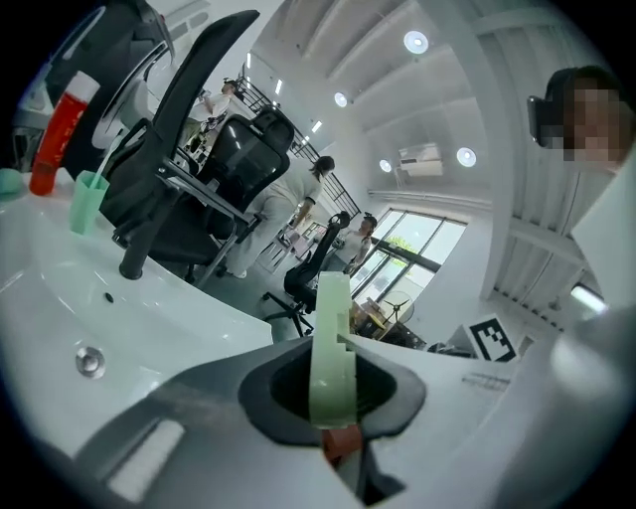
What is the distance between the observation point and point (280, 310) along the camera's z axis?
4.893 ft

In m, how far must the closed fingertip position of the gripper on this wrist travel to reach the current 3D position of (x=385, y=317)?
3.644

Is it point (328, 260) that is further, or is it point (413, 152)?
point (413, 152)

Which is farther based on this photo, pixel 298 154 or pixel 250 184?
pixel 298 154

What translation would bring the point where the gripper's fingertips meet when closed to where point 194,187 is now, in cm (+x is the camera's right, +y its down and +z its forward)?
(-28.2, -20.6, 13.6)

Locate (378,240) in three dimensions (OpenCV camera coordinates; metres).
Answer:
(2.081, -0.676, 5.353)

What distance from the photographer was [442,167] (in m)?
3.199

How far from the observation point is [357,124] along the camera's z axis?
15.473ft

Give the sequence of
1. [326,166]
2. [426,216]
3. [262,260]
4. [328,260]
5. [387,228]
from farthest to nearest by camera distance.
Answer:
[387,228], [426,216], [262,260], [328,260], [326,166]

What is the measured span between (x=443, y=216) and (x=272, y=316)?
528.9cm

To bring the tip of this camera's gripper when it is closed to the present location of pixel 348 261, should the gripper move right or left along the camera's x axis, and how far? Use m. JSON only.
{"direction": "right", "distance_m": 0.313}

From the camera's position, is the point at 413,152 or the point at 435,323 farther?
the point at 413,152

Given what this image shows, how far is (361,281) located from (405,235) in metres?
2.205

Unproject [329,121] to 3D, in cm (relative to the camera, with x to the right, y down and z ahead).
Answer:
(27.6, -523.5, 455.4)

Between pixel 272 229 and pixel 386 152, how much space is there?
6107 millimetres

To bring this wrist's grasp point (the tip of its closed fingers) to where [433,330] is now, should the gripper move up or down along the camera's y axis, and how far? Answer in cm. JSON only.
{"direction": "down", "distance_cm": 139.6}

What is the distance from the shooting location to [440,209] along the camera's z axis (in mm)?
3737

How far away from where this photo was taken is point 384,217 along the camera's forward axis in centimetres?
589.8

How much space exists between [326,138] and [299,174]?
5371mm

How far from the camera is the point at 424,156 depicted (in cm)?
334.1

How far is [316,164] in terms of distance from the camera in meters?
1.304

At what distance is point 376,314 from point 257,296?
112.89 inches

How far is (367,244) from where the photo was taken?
177.8 centimetres

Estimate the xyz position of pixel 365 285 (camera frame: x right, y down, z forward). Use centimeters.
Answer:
(135.5, 87.2, 457.5)

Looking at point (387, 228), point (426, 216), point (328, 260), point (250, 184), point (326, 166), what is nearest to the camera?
point (250, 184)

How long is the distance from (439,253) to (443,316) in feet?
5.970

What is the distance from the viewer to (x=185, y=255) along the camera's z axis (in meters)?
0.372
